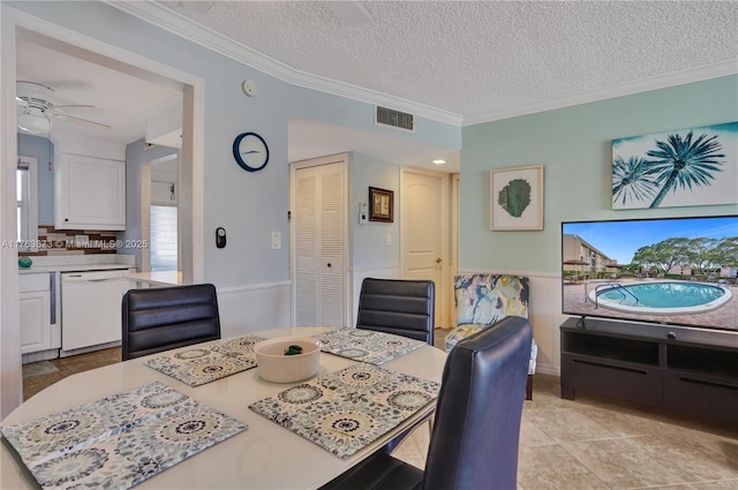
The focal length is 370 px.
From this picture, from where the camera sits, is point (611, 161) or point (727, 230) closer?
point (727, 230)

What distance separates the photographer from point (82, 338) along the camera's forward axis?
374 centimetres

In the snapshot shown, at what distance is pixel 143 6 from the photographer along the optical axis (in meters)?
1.87

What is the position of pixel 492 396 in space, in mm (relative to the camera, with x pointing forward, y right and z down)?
(716, 239, 292)

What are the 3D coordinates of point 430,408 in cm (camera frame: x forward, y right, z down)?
(98, 16, 43)

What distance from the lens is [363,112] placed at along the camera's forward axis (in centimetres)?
304

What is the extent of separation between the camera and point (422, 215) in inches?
180

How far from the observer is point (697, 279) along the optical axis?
239 cm

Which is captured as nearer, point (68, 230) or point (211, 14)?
point (211, 14)

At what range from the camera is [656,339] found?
2.34 metres

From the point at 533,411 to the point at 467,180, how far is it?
2.10 m

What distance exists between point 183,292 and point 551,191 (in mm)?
2912

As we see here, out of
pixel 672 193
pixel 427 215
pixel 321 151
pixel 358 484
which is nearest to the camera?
pixel 358 484

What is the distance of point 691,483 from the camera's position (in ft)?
5.77

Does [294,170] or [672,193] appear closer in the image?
[672,193]

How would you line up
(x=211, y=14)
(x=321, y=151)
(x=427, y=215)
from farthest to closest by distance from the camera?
(x=427, y=215) → (x=321, y=151) → (x=211, y=14)

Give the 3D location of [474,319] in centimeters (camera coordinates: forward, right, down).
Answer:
(316, 90, 64)

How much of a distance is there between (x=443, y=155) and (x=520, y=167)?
0.83 meters

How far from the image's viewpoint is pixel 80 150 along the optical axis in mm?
3998

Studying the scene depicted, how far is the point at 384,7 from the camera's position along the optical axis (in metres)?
1.89

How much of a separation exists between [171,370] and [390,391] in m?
0.72

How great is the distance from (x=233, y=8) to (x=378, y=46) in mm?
841

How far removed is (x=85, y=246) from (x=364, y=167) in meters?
3.37
